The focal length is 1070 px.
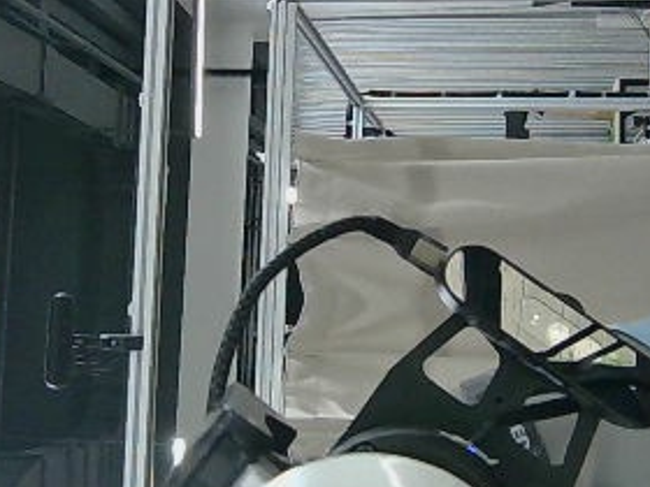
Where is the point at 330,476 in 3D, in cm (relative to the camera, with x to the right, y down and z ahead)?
(0.1, 5.4, 25.1)

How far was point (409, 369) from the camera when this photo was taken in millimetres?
367

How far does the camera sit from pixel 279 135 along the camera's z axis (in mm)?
2021

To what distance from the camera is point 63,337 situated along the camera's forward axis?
4.500 ft

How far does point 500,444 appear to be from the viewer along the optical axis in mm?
349

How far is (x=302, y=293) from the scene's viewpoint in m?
2.013

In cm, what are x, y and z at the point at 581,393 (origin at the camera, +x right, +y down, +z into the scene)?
(8.2, 4.8, 34.5)

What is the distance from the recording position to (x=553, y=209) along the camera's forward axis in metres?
1.907

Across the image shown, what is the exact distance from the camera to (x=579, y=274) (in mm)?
1897

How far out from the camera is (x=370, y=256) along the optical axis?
6.525ft

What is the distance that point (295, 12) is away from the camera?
6.917 ft
